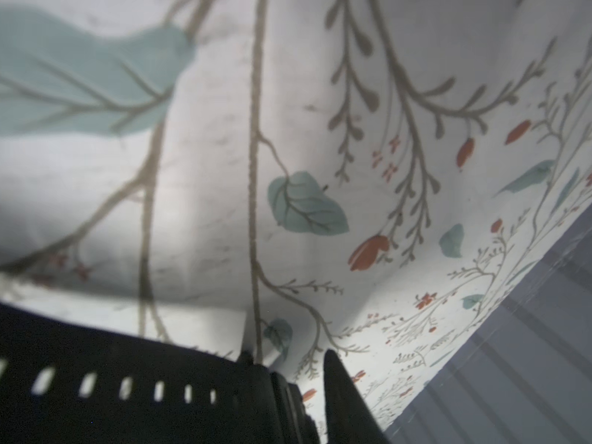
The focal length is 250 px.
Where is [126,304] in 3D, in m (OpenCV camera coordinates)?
(-0.041, 0.019, 0.059)

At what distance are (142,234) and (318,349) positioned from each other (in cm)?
9.7

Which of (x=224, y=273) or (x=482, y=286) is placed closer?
(x=224, y=273)

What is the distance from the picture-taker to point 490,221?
0.118 metres

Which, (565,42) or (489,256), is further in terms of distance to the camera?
(489,256)

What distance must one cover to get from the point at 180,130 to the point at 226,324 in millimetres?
58

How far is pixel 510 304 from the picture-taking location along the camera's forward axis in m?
0.252

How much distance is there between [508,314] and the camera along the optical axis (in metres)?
0.253

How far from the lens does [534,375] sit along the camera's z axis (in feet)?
0.789

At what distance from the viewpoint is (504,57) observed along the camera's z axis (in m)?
0.067

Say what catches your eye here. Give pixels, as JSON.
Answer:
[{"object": "black watch strap", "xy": [84, 384]}]

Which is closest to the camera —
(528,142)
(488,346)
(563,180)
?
(528,142)

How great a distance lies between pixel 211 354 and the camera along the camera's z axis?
8.4 centimetres

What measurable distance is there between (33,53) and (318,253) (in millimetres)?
70

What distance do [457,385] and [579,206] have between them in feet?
0.813

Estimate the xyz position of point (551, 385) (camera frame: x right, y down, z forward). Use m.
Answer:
(0.225, 0.135, 0.230)

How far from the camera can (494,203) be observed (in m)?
0.110

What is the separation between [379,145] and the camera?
0.065 metres
